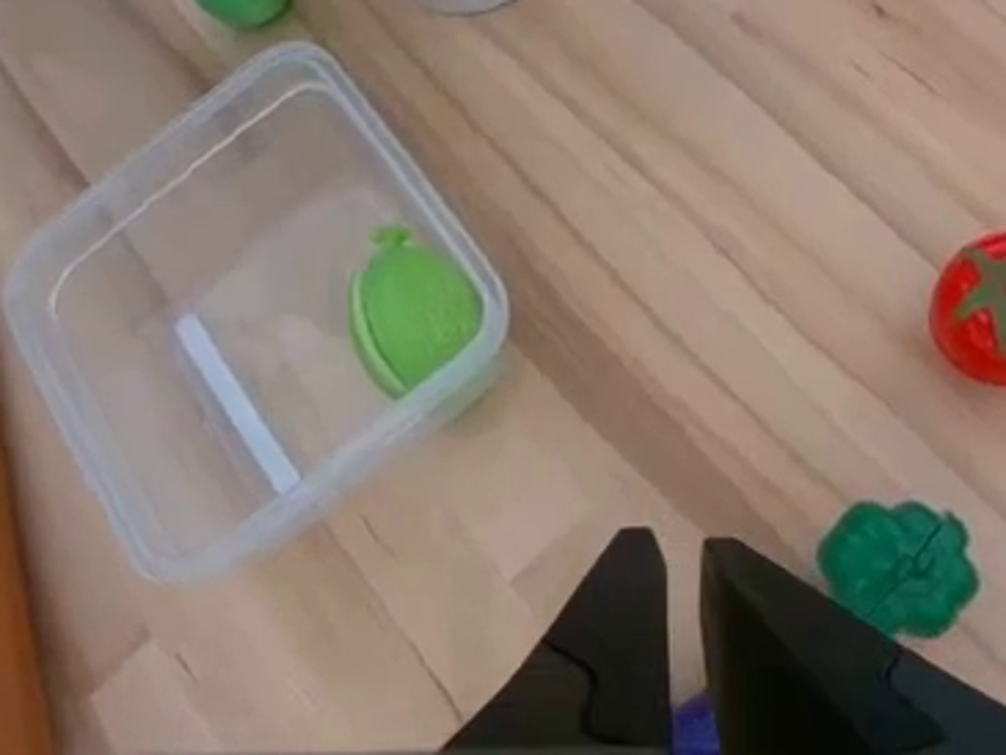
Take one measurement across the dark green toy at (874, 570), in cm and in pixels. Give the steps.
Physical size ≈ 4.7 cm
Edge pixels: (819, 570), (974, 570)
Size in the image = 974 − 819 = 155 px
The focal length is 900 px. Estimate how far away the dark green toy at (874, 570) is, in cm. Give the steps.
Depth = focal length × physical size / size in the image = 900 × 4.7 / 155 = 27.3 cm
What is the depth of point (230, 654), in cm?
37.7
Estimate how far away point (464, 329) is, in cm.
34.4
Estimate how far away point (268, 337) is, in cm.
40.7
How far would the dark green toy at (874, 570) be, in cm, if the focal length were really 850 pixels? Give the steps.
Depth = focal length × physical size / size in the image = 850 × 4.7 / 155 = 25.8 cm
